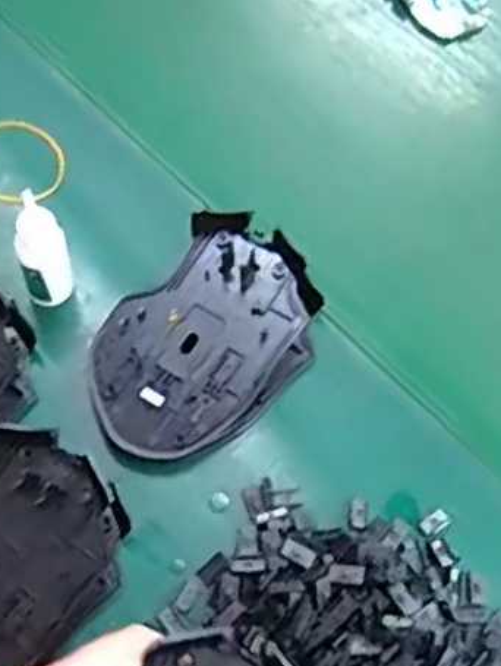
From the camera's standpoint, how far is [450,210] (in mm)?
499

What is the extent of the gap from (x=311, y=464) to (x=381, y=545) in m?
0.047

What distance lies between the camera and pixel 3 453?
351 millimetres

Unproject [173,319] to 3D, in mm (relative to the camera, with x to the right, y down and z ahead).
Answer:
(-35, -6, 390)

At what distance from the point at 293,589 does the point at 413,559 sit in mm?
56

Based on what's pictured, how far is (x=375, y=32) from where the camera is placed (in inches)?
20.42

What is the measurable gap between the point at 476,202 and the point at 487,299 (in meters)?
0.055

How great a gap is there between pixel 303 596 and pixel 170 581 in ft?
0.185

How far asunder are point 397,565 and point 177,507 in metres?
0.096

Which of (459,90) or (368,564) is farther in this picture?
(459,90)

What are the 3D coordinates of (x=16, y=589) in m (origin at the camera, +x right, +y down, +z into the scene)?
(-0.094, 0.103, 0.334)

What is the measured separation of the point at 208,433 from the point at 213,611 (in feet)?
0.245

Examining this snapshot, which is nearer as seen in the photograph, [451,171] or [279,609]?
[279,609]

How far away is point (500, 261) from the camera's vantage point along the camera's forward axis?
0.498 m

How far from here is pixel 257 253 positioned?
15.67 inches

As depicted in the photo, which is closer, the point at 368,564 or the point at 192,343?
the point at 368,564

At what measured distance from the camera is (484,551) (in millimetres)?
378

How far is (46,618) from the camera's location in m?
0.330

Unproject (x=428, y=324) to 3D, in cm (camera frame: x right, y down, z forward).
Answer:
(10.3, -0.5, 50.6)

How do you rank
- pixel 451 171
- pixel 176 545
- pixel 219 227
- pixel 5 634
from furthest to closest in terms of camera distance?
pixel 451 171 → pixel 219 227 → pixel 176 545 → pixel 5 634

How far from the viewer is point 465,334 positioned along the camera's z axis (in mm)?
504

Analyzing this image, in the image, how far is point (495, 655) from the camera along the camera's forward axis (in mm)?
351

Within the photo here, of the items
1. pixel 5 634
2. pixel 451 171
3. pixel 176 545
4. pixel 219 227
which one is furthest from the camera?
pixel 451 171
